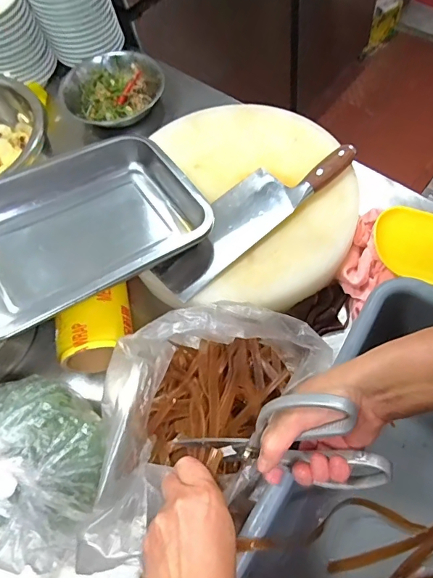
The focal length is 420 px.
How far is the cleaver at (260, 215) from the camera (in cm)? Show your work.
Edges: (159, 299), (342, 145)
Real span ~ 35.5 cm
Span in pixels = sqrt((342 - 159)**2 + (299 - 145)**2) = 239 px
Distance from the camera = focal length * real span / span in pixels = 420 * 35.5 / 239 = 62.4 cm
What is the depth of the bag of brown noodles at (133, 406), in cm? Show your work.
Edges: (77, 572), (317, 333)
Real span ~ 36.8 cm
Span in pixels = sqrt((317 - 77)**2 + (572 - 333)**2) = 339 px
Distance from the camera = focal length * real span / span in pixels = 420 * 36.8 / 339 = 45.6 cm
